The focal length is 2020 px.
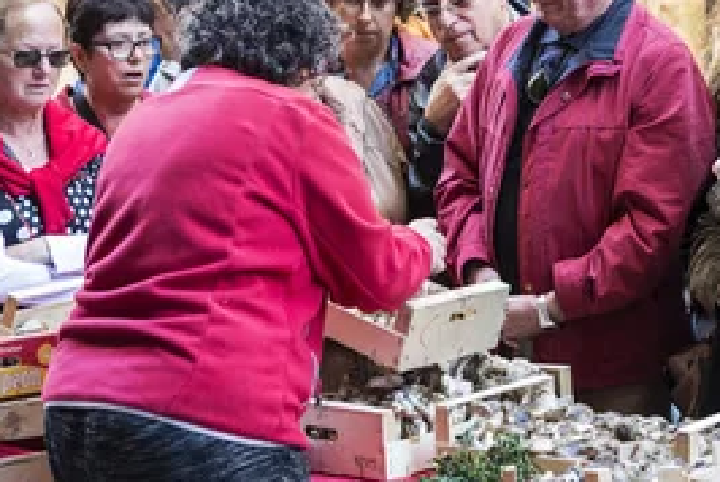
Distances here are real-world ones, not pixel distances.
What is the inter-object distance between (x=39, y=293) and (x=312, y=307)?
1.20m

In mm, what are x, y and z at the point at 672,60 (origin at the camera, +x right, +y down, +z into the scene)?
(751, -433, 4828)

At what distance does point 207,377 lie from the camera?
375 cm

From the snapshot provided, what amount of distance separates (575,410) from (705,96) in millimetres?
942

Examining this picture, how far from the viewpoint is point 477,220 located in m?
5.11

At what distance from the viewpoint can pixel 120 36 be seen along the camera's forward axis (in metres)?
5.65

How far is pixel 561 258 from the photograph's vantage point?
4928 millimetres

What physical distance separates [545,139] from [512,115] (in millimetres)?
138

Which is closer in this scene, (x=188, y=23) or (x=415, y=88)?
(x=188, y=23)

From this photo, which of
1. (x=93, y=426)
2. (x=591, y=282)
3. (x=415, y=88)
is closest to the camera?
(x=93, y=426)

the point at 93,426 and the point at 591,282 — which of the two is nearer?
the point at 93,426

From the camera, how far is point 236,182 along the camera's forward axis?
12.4 feet

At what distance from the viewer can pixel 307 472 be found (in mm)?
3969

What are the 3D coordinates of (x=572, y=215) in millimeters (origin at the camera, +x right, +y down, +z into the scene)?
(516, -62, 4891)

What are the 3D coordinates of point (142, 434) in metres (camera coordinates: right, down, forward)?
(-0.40, 0.36, 3.76)

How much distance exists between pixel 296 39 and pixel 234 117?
22 centimetres

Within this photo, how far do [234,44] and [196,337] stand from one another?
1.86 feet

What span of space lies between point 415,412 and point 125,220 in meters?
0.85

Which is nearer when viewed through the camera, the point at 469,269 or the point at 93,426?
the point at 93,426

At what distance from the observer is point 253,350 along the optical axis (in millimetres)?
3802

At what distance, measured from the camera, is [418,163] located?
5.66 meters

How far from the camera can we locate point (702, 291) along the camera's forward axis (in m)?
4.70

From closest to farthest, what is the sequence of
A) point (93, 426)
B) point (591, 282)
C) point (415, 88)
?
point (93, 426) < point (591, 282) < point (415, 88)
